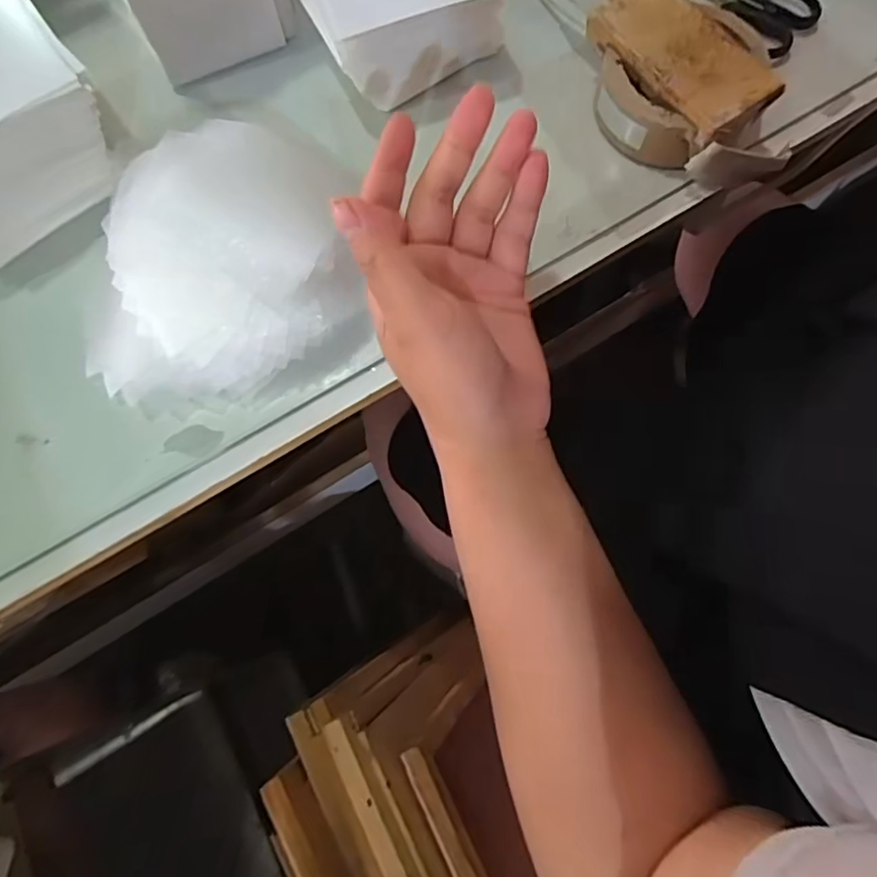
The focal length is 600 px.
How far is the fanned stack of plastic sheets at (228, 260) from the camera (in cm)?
32.7
